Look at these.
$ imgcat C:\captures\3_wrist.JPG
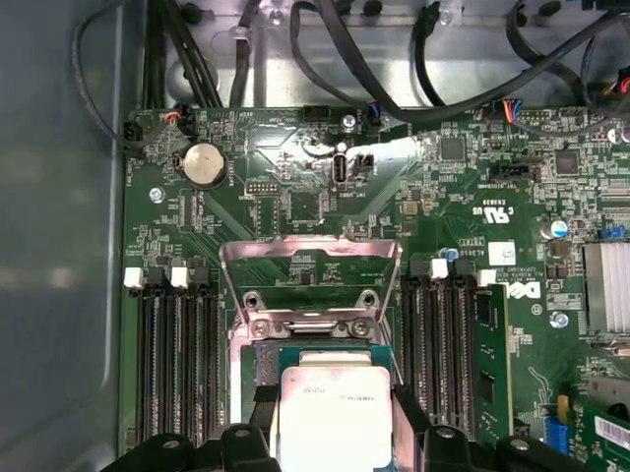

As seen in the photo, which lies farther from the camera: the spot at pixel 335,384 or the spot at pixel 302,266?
The spot at pixel 302,266.
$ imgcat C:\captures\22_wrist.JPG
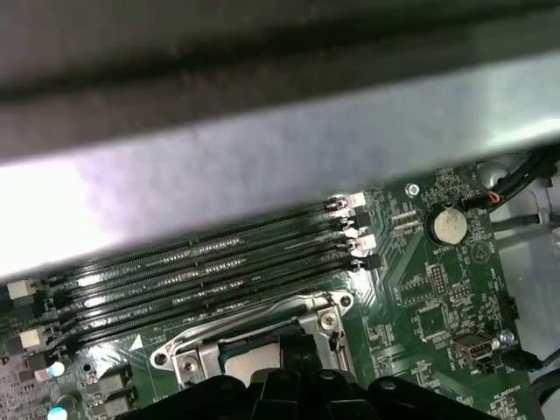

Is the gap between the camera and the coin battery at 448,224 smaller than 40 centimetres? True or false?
True.
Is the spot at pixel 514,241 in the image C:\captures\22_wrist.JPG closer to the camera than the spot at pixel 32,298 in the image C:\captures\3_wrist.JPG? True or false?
False.
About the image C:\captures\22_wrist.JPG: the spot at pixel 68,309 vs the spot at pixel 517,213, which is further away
The spot at pixel 517,213.
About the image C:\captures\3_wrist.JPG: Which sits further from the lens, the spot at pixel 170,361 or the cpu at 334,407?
The spot at pixel 170,361.
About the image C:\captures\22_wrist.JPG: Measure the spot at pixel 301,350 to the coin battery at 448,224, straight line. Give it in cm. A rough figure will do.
Around 11 centimetres.
